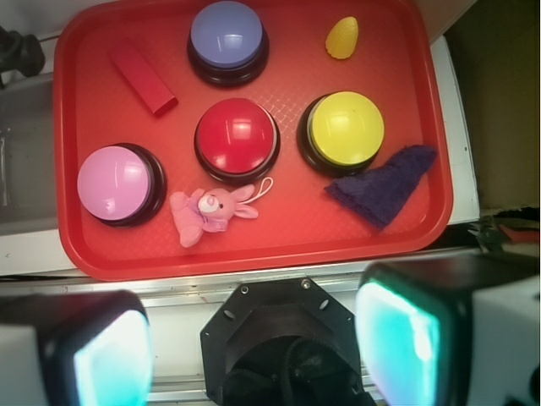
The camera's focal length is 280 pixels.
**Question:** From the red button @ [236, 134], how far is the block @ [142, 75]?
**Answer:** 12 cm

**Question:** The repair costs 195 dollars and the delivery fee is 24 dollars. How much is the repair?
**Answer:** The repair costs 195 dollars.

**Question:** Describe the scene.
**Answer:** A red tray holds four round buttons with black bases, coloured blue, red, yellow and pink. Around them are a red block, a small yellow object, a pink plush bunny and a dark purple cloth. Parts of a gripper with a bright teal glow are visible at the bottom of the view.

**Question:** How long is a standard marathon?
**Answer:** About 42.2 kilometres

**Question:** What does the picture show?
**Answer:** It shows a red tray with four colourful push buttons, a pink toy bunny, a dark cloth and a few small items, seen from above a robot gripper.

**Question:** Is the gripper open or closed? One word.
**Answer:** Open

